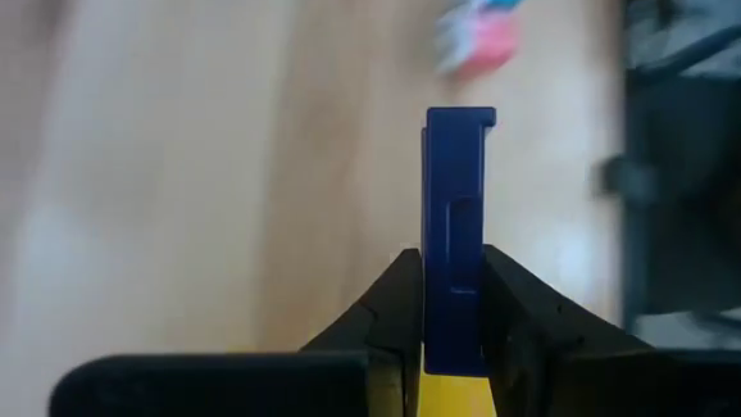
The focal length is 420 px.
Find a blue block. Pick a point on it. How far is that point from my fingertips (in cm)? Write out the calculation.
Where the fingertips would meet: pixel (451, 262), depth ≈ 11.0 cm
Blue block: pixel (457, 127), depth ≈ 9.4 cm
Forward = object depth - fingertip depth = 9.4 - 11.0 = -1.6 cm
Right of the fingertips ≈ 0.0 cm
Down from the fingertips ≈ -3.3 cm
Total distance = sqrt(forward^2 + right^2 + down^2) = sqrt((-1.6)^2 + 0.0^2 + (-3.3)^2) = 3.7 cm
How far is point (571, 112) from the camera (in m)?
0.287
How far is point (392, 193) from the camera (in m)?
0.226
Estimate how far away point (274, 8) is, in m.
0.212
